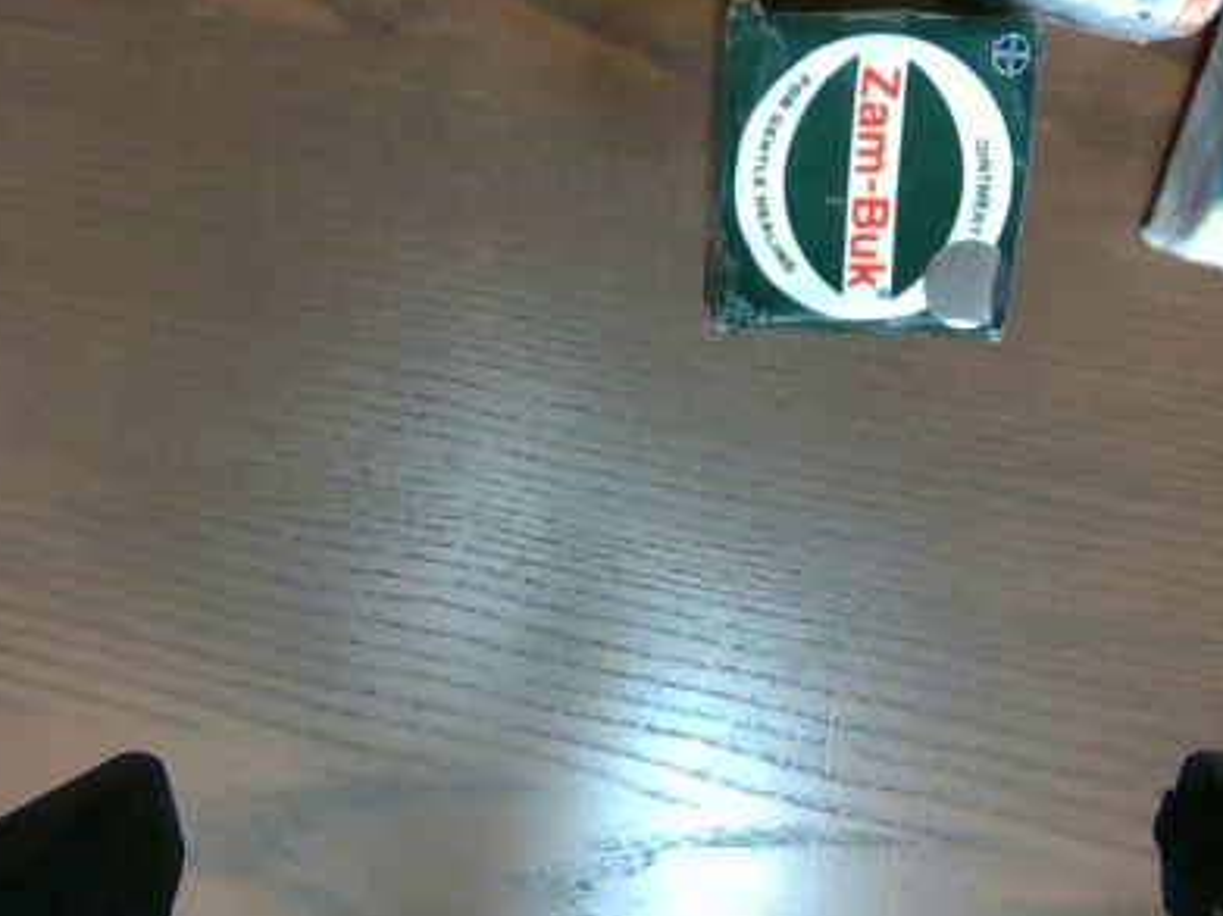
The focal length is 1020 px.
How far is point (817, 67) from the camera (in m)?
0.20
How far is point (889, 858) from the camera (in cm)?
27.3
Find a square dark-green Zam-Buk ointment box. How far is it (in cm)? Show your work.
Pixel: (877, 142)
Opposite edges: (865, 329), (885, 14)
Span in pixels = √((885 − 865)² + (329 − 14)²) = 316 px
Actual span ≈ 6.0 cm
Distance = focal length × actual span ÷ span in pixels = 1020 × 6.0 ÷ 316 = 19.4 cm
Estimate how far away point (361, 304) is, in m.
0.24
